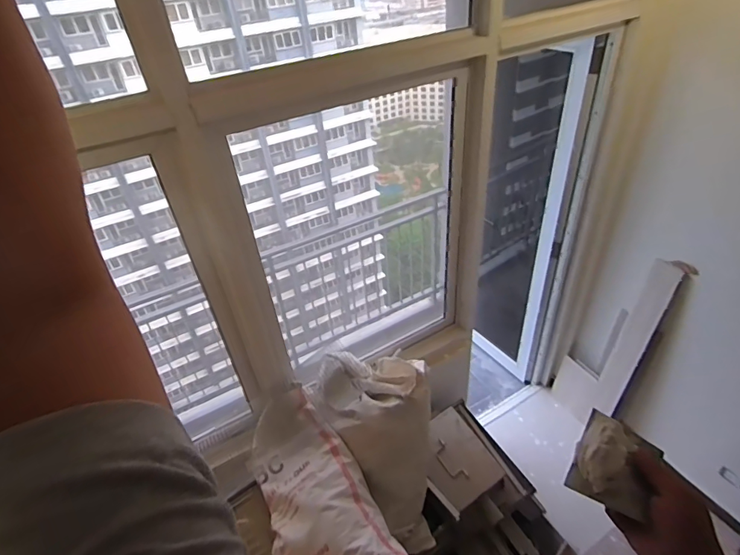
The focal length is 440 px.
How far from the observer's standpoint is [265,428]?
1.534 m

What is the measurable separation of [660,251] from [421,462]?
4.350 ft

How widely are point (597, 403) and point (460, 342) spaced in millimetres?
978

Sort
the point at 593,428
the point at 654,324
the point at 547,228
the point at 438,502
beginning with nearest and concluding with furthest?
the point at 593,428, the point at 438,502, the point at 654,324, the point at 547,228

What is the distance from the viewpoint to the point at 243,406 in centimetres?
166.4

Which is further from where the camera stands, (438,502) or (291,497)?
(438,502)

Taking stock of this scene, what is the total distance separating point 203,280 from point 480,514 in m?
1.380

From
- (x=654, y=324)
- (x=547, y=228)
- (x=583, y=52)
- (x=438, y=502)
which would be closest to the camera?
(x=438, y=502)

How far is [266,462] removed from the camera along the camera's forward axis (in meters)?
1.505

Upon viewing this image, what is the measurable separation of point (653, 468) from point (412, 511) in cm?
114.8

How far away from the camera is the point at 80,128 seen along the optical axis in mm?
994

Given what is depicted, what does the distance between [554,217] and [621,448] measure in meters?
1.773

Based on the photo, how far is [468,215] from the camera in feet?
5.533

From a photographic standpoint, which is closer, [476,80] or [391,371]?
[476,80]

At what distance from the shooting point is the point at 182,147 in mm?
1033

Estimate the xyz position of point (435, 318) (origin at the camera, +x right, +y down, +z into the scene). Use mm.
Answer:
(297, 186, 2014)

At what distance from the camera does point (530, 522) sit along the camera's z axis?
2.071m

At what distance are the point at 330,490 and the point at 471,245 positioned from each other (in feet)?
3.401

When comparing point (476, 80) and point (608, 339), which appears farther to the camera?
point (608, 339)

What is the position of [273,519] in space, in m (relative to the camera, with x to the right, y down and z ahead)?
(-0.300, 0.753, 1.383)

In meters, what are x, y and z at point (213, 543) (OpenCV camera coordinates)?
(-0.065, 0.111, 0.186)

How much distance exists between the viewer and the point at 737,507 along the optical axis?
1.938 m

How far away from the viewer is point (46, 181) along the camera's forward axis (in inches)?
8.75
